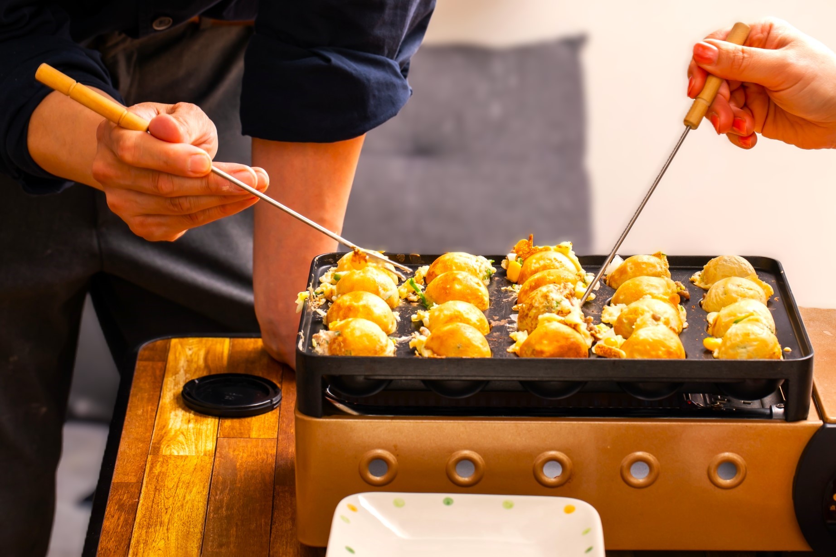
Query: Could you estimate how far the bamboo-handled pick at (142,124) is from the camera in cm?
Result: 66.6 centimeters.
Query: Which is more close to camera, the black plastic lid or the takoyaki grill pan?
Result: The takoyaki grill pan.
Query: Which has the lower depth value, the gold-colored stove body or the spot at pixel (62,217)?
Result: The gold-colored stove body.
Query: how far away is the takoyaki ball at (353,339) from the camera in this shot
[cm]
Result: 64.5 centimeters.
Query: Which has the larger distance to the camera, the spot at pixel (773,375) or the spot at pixel (106,148)?
Result: The spot at pixel (106,148).
Query: The spot at pixel (312,472) closer than 31 centimeters to the lens? Reply YES or NO.
Result: NO.
